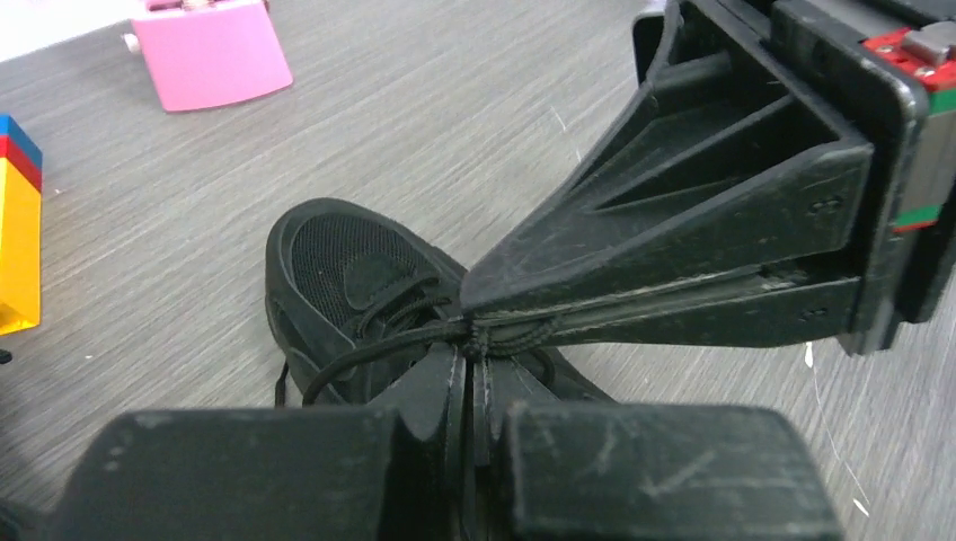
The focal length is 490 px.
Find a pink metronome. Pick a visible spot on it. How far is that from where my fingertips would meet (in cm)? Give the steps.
Where the fingertips would meet: at (467, 331), depth ≈ 14.9 cm
Pink metronome: at (204, 40), depth ≈ 32.4 cm
Ahead = object depth - fingertip depth = 32.4 - 14.9 = 17.5 cm
Right of the fingertips ≈ -18.0 cm
Down from the fingertips ≈ -17.4 cm
Total distance = √(ahead² + right² + down²) = √(17.5² + (-18.0)² + (-17.4)²) = 30.5 cm
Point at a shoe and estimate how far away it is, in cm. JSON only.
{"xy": [363, 284], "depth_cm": 21.2}
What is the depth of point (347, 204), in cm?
25.0
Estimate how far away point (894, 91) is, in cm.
7.4
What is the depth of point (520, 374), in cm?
9.8
